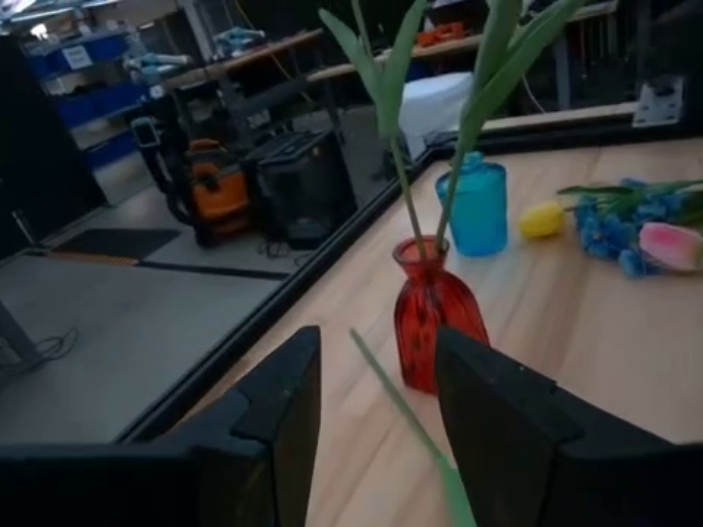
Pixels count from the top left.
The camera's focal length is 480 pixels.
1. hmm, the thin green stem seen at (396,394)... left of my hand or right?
right
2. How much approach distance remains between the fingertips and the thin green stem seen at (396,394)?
about 20.5 cm
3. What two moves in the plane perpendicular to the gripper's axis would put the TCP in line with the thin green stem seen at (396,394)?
right by 2.8 cm, down by 15.5 cm
